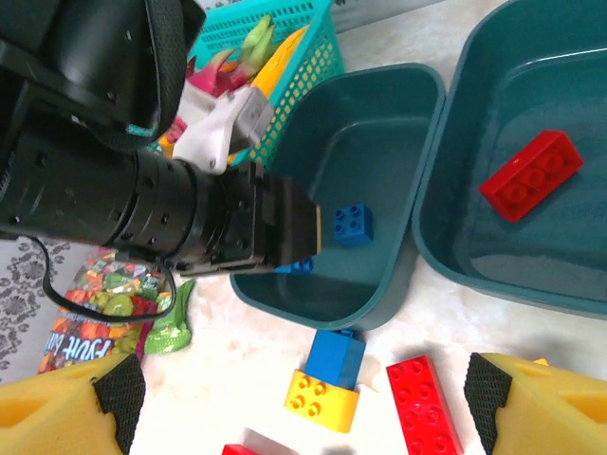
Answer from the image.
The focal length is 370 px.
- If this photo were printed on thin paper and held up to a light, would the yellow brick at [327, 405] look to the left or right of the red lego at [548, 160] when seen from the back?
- Right
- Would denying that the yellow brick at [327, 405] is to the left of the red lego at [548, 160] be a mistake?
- Yes
